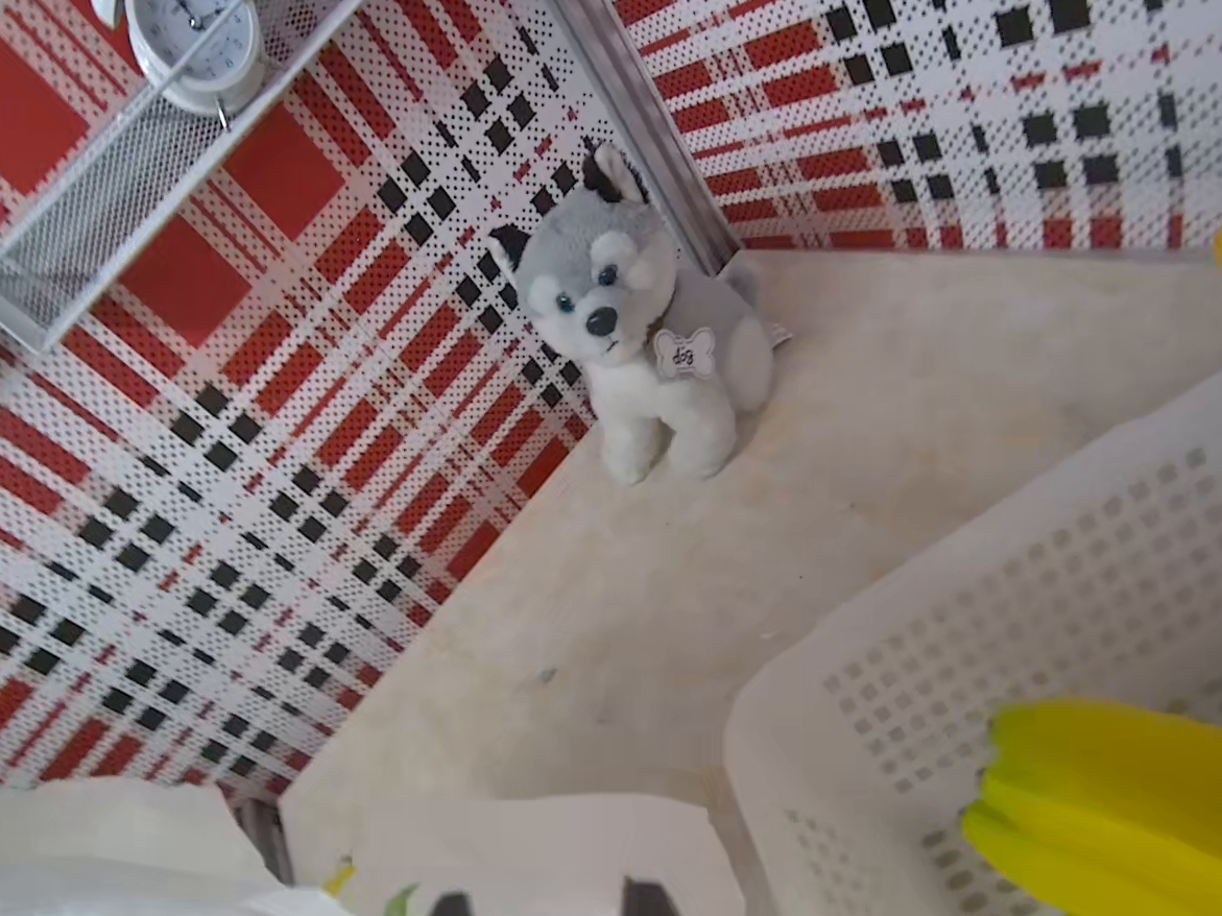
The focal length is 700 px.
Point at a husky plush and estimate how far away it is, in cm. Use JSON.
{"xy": [671, 341], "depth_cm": 51.6}
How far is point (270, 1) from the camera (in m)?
0.460
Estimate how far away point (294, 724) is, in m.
0.737
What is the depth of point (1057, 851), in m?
0.250
